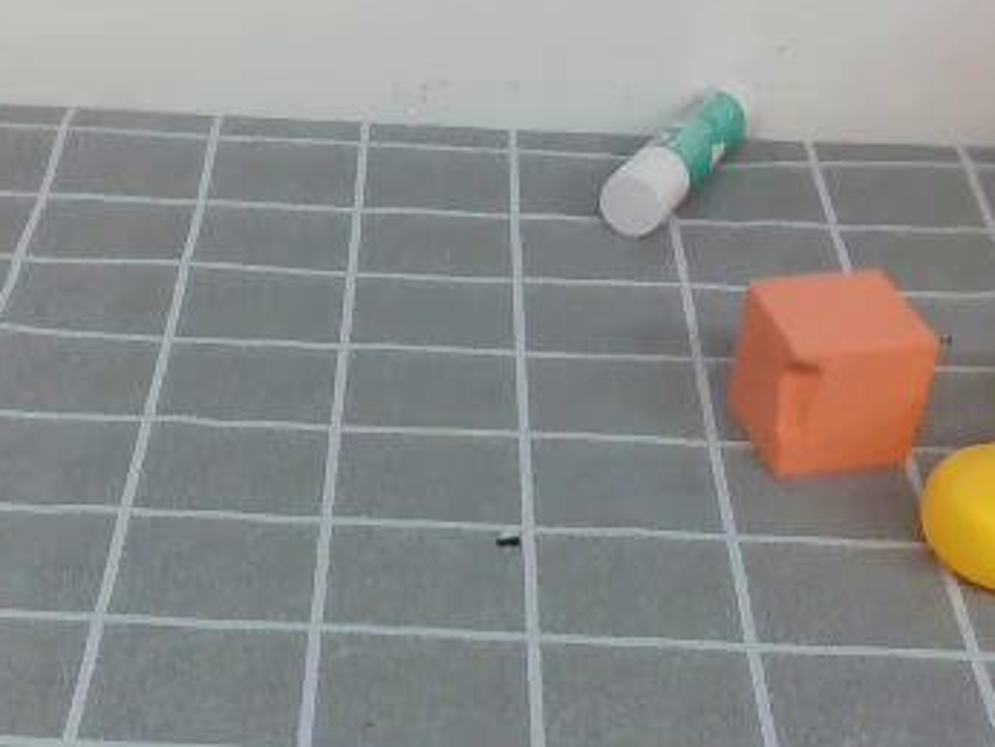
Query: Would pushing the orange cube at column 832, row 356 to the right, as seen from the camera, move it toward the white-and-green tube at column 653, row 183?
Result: no
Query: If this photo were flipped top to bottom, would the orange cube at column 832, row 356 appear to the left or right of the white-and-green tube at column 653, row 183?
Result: right
